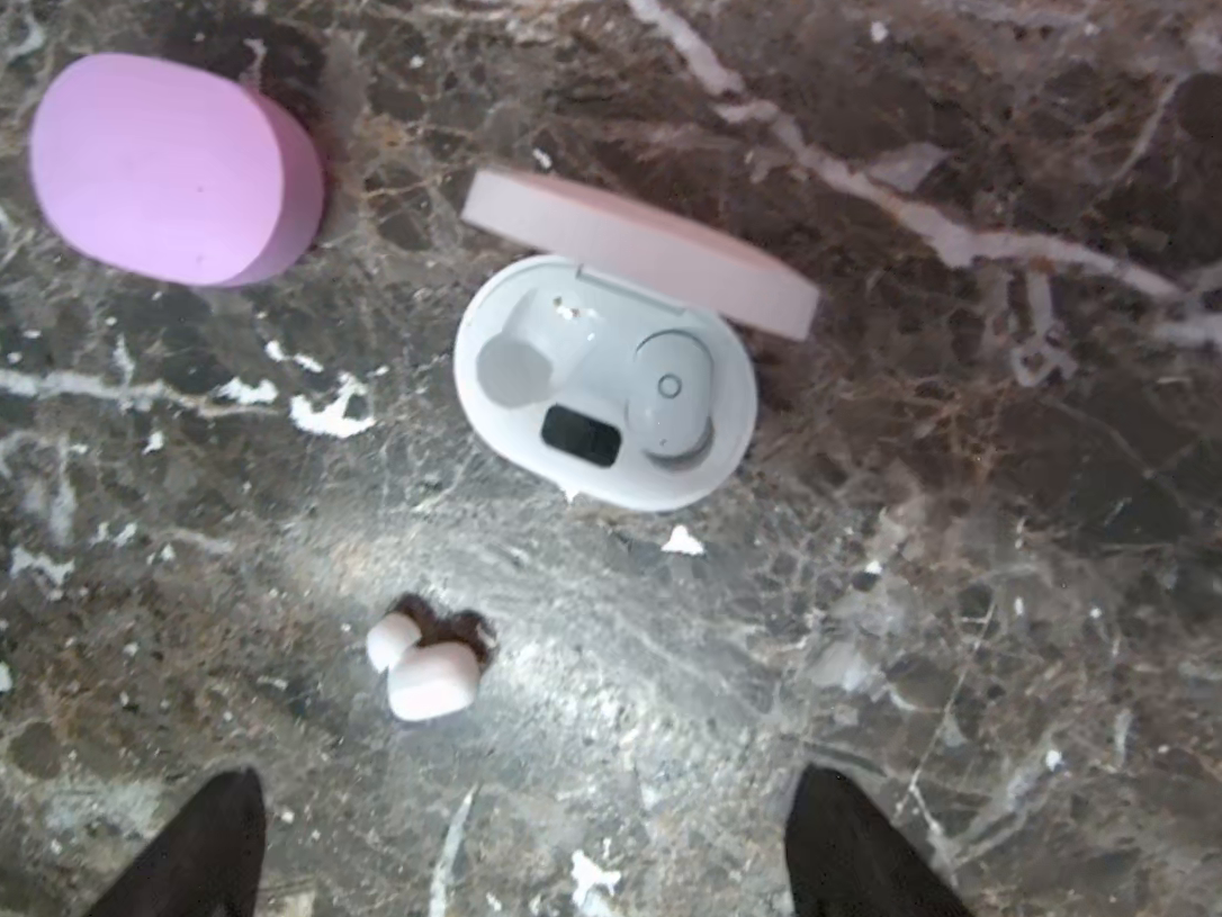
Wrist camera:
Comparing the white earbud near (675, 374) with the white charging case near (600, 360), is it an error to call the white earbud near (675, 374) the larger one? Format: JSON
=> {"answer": "yes"}
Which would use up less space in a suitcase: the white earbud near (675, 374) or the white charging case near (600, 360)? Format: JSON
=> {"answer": "the white earbud"}
